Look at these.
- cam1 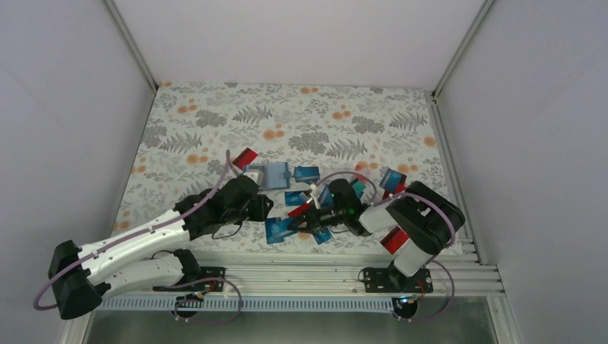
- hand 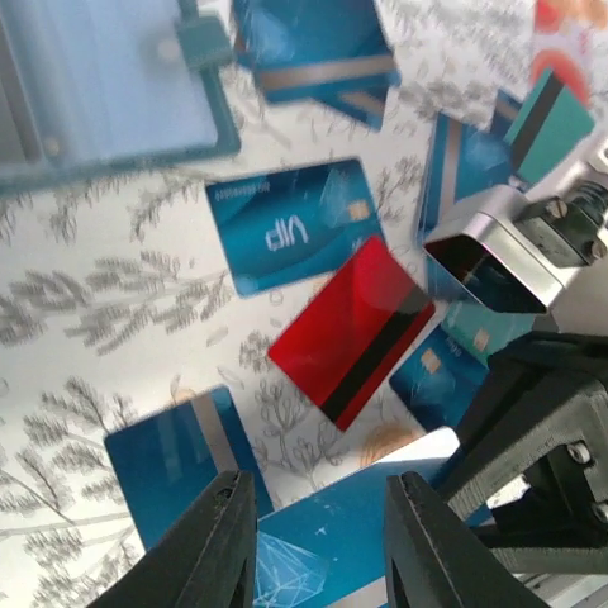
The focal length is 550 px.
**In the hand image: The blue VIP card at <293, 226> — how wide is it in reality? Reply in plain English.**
Side to side, the width of the blue VIP card at <293, 226> is about 53 millimeters.

